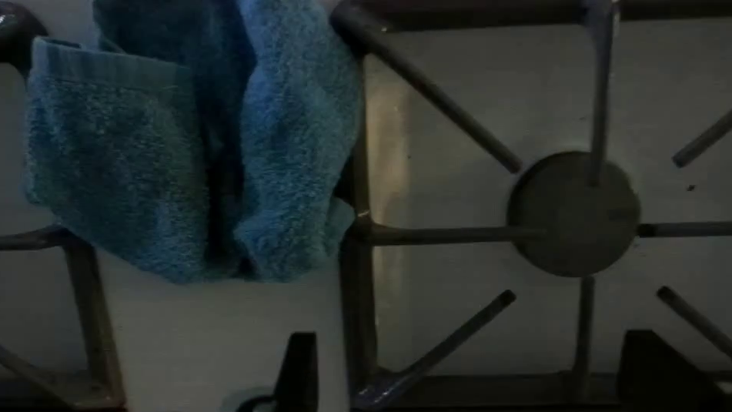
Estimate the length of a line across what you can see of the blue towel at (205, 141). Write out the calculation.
Actual size ≈ 15.3 cm
Edges: (27, 141), (354, 141)
Size in the image = 354 - 27 = 327 px
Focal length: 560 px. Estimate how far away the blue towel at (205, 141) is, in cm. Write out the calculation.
Depth = focal length × actual size / size in the image = 560 × 15.3 / 327 = 26.2 cm
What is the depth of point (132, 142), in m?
0.259
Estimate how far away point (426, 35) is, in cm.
29.6
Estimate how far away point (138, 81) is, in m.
0.252
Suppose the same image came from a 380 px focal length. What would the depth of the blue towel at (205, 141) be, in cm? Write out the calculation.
Depth = focal length × actual size / size in the image = 380 × 15.3 / 327 = 17.8 cm
